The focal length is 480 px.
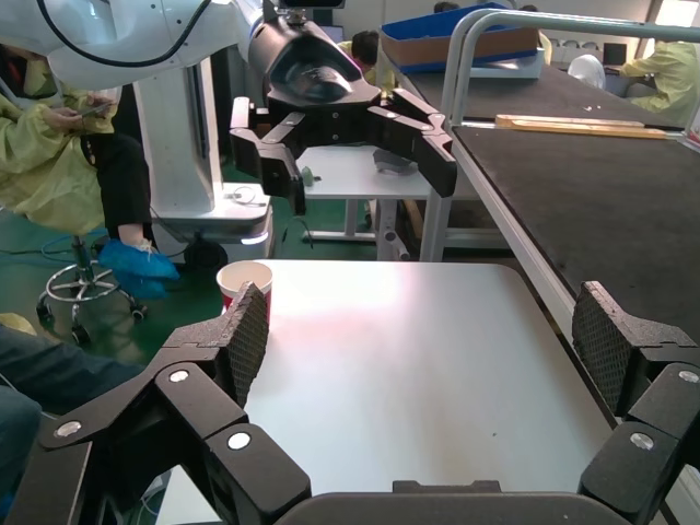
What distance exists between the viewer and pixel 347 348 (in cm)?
75.6

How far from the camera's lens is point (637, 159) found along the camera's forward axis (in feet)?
3.206

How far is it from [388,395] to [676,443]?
2.011 feet

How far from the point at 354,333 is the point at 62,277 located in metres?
2.352

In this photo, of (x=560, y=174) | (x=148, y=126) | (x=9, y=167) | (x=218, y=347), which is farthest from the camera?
(x=148, y=126)

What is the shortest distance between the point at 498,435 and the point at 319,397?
24.5cm

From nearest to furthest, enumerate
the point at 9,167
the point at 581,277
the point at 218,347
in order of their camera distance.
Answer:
the point at 218,347, the point at 581,277, the point at 9,167

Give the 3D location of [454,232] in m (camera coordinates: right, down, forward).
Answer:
(0.299, -0.085, 1.340)

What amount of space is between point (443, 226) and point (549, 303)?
28.39 inches

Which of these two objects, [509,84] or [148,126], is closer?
[509,84]

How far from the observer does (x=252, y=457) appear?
0.260 feet

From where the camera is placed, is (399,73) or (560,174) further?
(399,73)

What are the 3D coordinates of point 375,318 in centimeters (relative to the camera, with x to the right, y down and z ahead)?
(4.6, 9.7, 81.8)

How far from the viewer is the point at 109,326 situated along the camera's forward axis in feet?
7.419

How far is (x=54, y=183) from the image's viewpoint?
1768mm

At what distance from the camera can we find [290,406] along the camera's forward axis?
65.2 centimetres

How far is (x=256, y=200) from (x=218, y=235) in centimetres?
26.5

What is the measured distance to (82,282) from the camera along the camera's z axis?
89.32 inches

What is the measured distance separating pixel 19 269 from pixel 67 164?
4.014 ft

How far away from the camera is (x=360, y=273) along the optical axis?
94.1cm

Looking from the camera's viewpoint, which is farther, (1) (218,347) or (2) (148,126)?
(2) (148,126)

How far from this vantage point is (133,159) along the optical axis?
74.24 inches

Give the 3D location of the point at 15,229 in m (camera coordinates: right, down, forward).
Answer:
(-2.024, -0.201, 3.047)
